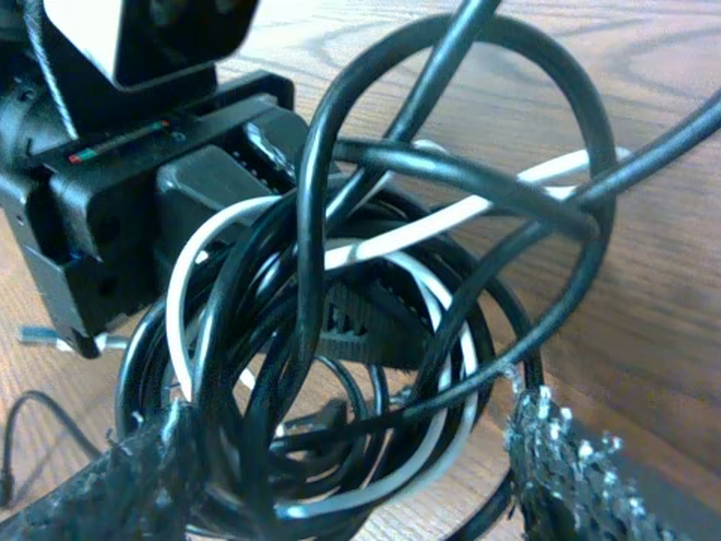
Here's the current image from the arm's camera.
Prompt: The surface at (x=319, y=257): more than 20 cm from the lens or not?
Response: No.

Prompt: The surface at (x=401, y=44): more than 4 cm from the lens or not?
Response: Yes.

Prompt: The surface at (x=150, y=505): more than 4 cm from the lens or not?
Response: Yes.

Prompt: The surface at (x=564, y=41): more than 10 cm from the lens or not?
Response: Yes.

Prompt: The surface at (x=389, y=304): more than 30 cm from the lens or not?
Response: No.

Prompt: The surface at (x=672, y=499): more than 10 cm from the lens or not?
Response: No.

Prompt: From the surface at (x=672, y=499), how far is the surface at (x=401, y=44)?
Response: Roughly 8.2 cm.

